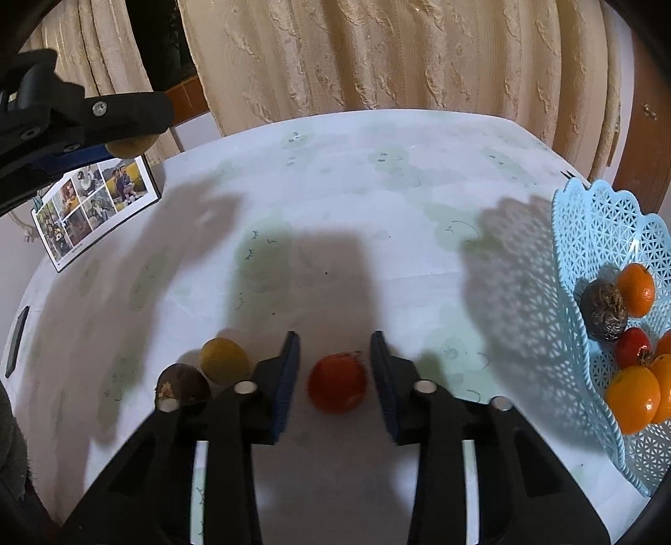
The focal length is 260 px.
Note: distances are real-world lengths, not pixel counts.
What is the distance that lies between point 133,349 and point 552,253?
325mm

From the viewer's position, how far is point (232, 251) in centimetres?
19.6

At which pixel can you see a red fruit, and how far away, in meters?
[336,384], 0.100 meters

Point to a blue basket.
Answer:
(587, 235)

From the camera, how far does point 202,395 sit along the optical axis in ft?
0.348

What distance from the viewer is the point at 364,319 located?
0.454 ft

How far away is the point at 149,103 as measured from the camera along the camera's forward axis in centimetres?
6.3

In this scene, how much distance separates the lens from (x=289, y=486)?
8.7 centimetres

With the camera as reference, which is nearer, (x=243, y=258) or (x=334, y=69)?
(x=243, y=258)

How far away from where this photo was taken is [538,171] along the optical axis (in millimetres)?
209

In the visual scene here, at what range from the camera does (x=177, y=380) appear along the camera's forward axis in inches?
4.18

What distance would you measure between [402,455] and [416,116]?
39.7 centimetres

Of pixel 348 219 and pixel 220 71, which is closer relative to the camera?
pixel 348 219

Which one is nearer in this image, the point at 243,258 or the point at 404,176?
the point at 243,258

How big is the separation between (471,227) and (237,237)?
18.6cm

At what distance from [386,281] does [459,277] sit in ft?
0.149

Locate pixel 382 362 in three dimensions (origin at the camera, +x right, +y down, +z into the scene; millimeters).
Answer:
(19, 34, 95)

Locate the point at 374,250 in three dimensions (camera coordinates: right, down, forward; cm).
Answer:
(2.7, -1.6, 16.9)

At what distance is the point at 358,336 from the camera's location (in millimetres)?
133
